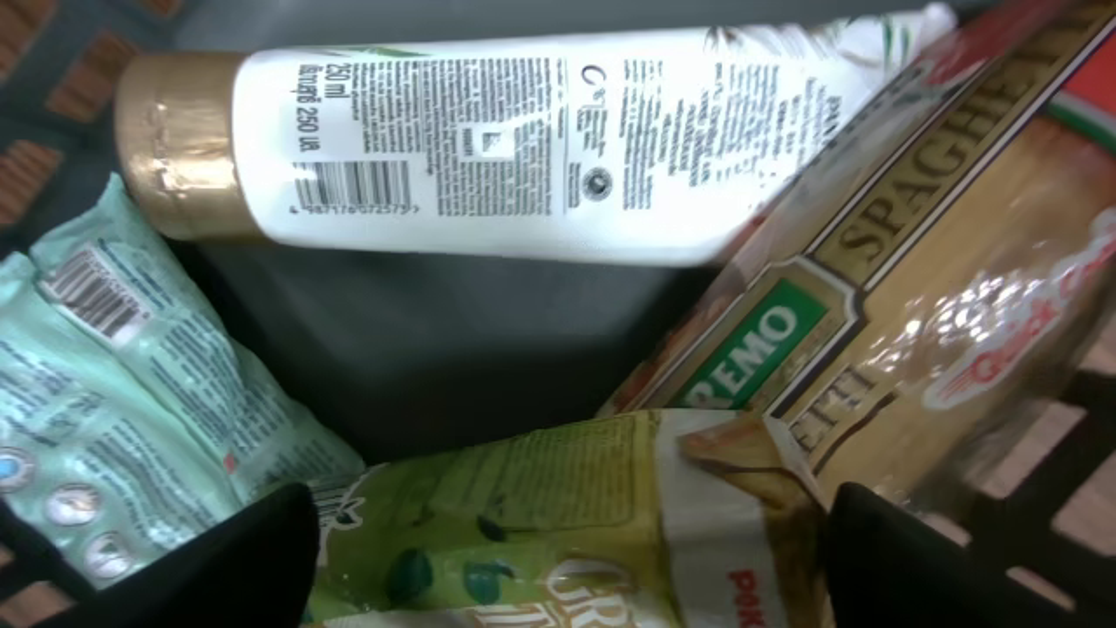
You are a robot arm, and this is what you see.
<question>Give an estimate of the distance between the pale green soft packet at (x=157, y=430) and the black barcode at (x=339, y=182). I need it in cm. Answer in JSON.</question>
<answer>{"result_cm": 9}</answer>
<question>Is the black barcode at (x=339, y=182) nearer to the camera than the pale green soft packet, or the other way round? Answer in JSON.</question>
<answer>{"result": "black barcode"}</answer>
